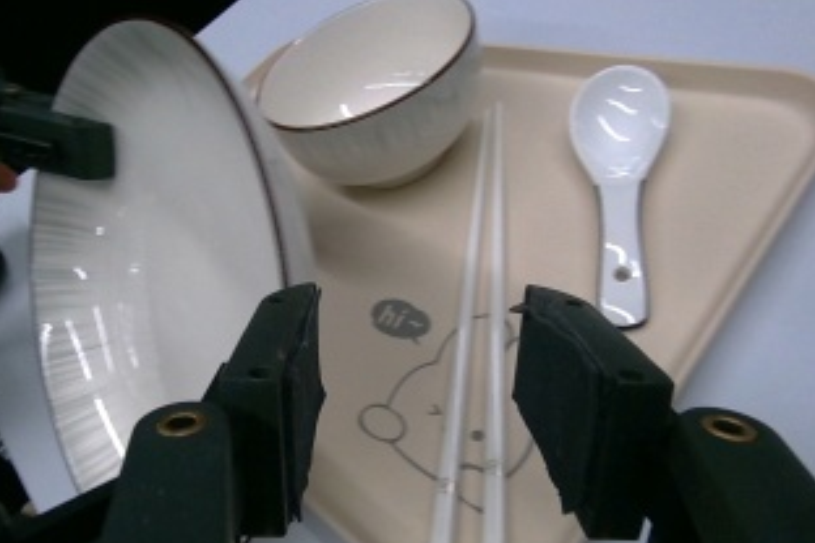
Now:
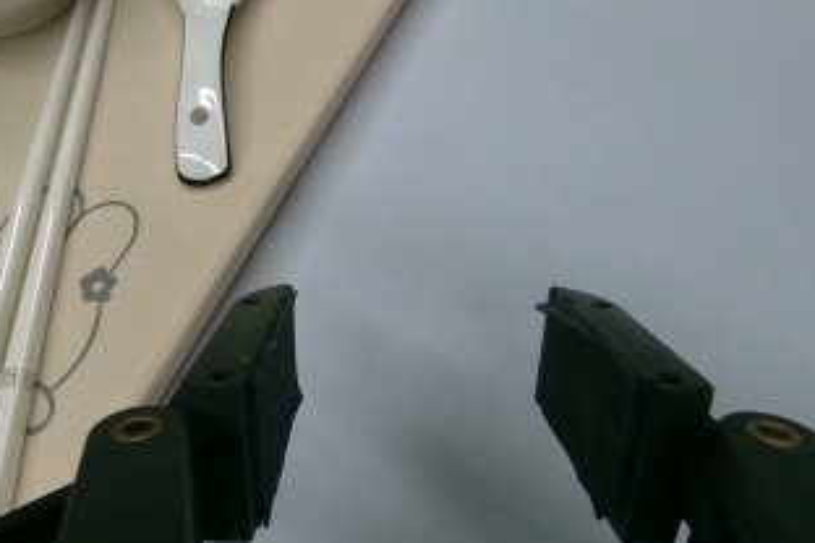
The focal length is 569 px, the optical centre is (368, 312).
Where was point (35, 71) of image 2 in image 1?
[459, 220]
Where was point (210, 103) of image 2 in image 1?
[630, 264]
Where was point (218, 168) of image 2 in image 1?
[634, 318]
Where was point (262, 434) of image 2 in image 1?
on the gripper
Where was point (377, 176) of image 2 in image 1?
[791, 340]
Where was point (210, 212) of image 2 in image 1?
hidden
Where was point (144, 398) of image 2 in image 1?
hidden
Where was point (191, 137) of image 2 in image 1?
[615, 291]
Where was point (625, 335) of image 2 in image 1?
on the gripper
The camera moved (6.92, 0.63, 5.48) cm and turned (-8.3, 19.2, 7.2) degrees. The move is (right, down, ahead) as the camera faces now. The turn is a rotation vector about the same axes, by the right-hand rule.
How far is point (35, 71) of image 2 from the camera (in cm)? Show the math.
Match in image 1: (459, 220)
Lens distortion: small
Without the rotation = (459, 220) rotated by (8.3, -19.2, -7.2) degrees = (248, 132)
Shift in x = 248 − 35 = 213 px
Pixels from centre = 248 − 368 = -120 px
Depth = (focal length × move right − pixels from centre × move ahead) / shift = (569 × 6.92 − (-120) × 5.48) / 213 = (3937.48 − (-657.6)) / 213 = 4595.08 / 213 = 21.6 cm
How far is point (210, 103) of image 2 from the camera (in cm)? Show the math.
Match in image 1: (630, 264)
Lens distortion: small
Without the rotation = (630, 264) rotated by (8.3, -19.2, -7.2) degrees = (414, 168)
Shift in x = 414 − 210 = 204 px
Pixels from centre = 414 − 368 = 46 px
Depth = (focal length × move right − pixels from centre × move ahead) / shift = (569 × 6.92 − 46 × 5.48) / 204 = (3937.48 − 252.08) / 204 = 3685.4 / 204 = 18.1 cm
